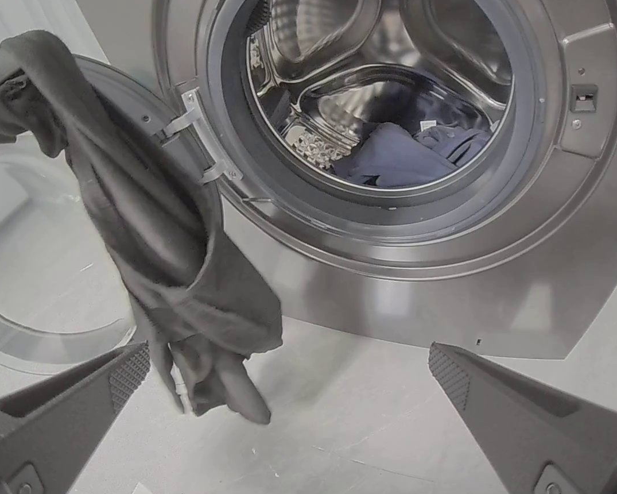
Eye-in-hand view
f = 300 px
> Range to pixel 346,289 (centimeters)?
47.9
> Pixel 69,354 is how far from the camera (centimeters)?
37.1
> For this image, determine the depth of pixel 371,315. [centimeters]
51.7
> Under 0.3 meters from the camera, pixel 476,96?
no
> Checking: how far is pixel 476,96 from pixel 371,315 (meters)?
0.420
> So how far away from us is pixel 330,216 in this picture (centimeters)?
38.1
